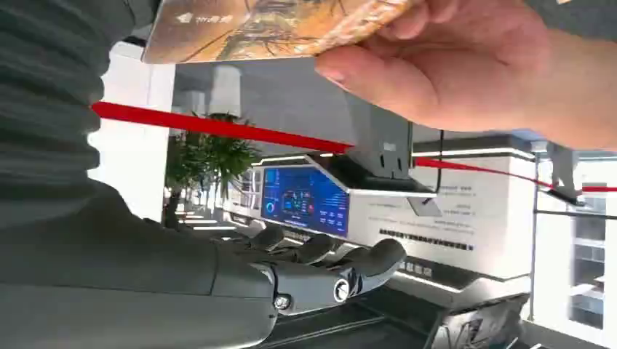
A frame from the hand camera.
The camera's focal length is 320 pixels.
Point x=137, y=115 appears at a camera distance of 955 millimetres.
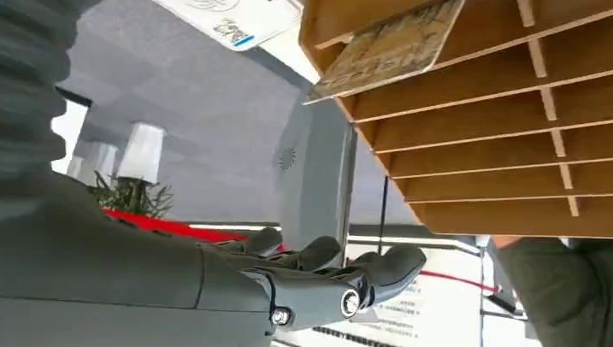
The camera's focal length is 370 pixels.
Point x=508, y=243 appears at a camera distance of 682 millimetres.
